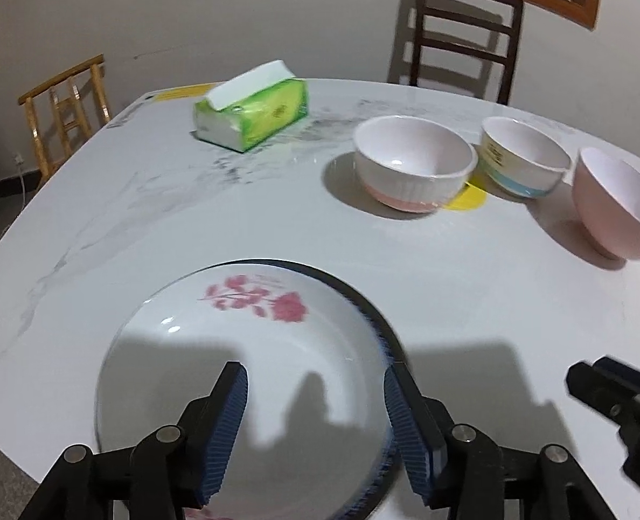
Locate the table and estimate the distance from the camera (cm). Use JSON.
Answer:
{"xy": [425, 285], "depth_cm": 25.4}

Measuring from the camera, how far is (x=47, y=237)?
31.6 cm

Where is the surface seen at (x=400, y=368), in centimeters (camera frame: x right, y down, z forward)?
(2.9, 3.8, 11.0)

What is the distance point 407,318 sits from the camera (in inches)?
9.26

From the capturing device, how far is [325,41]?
0.96 metres

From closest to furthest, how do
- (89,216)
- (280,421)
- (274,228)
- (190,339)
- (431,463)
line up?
(431,463)
(280,421)
(190,339)
(274,228)
(89,216)

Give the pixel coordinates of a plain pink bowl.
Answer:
[621, 203]

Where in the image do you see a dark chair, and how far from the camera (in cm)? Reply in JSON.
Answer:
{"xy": [466, 37], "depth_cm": 87.1}

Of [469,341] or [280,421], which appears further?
[469,341]

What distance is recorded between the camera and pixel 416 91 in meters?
0.54

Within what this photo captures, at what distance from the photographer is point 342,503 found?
126mm

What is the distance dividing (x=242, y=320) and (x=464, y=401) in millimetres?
159

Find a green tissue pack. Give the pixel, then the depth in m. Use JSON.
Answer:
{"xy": [252, 113], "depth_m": 0.369}

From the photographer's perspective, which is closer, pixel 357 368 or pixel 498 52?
pixel 357 368

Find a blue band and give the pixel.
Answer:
(521, 188)

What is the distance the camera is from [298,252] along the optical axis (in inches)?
10.99

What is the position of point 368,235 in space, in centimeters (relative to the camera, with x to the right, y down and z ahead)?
(4.3, -2.2, 29.1)

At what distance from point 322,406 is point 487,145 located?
1.001 feet

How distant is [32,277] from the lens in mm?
274

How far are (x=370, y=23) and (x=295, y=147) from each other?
33.31 inches

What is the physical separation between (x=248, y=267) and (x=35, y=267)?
0.29 m

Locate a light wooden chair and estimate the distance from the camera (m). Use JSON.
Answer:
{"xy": [66, 107], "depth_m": 0.974}

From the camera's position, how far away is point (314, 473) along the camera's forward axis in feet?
0.51
